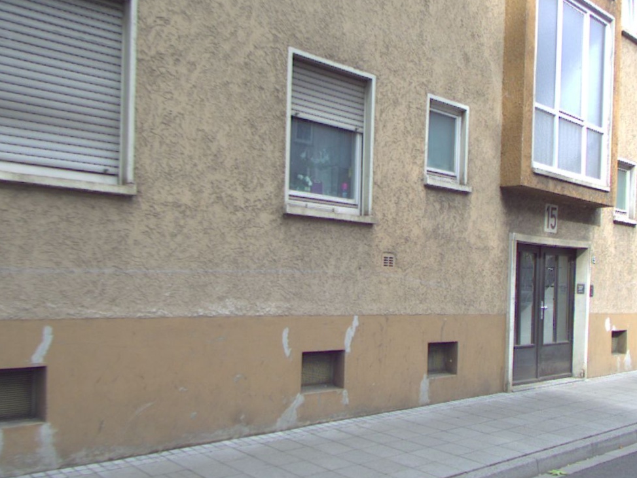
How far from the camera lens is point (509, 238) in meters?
8.59

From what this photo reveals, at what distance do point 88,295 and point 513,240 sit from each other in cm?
578

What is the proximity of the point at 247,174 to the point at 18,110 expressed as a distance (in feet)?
6.37

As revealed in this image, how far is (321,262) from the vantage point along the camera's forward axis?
634 centimetres

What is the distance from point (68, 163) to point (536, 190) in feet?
21.0

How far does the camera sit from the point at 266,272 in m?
5.89

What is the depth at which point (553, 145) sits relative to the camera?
29.5ft

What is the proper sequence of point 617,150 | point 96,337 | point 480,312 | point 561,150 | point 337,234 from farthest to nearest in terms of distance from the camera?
point 617,150 → point 561,150 → point 480,312 → point 337,234 → point 96,337

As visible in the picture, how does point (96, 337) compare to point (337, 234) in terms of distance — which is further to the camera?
point (337, 234)

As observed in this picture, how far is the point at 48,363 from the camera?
14.8 ft

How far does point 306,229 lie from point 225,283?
40.5 inches

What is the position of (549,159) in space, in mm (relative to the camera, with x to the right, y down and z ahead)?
(3106, -1018, 8989)

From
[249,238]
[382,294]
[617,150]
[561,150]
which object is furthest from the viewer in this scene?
[617,150]

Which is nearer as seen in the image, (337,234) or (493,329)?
(337,234)

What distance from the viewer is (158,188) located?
5.17 metres

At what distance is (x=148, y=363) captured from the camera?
16.6 ft

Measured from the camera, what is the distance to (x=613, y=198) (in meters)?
9.92

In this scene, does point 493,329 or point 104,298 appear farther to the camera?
point 493,329

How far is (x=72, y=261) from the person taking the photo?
469 centimetres

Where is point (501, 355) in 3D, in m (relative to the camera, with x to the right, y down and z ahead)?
(2.35, 1.46, 8.42)

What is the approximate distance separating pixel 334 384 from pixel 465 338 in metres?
2.15

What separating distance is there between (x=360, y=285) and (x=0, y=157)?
3592 mm

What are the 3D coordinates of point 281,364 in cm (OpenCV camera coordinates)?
(-35, 112, 597)
